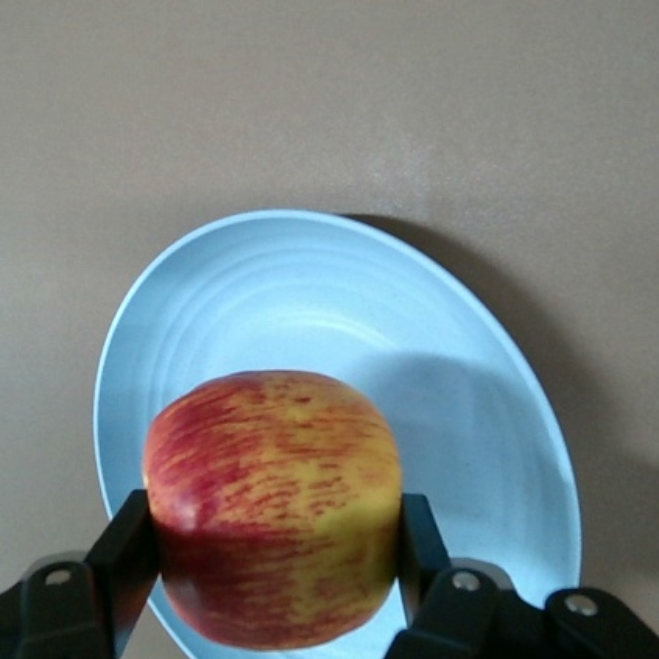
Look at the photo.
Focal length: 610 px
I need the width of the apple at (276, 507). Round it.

roughly 6 centimetres

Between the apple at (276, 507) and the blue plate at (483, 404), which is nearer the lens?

the apple

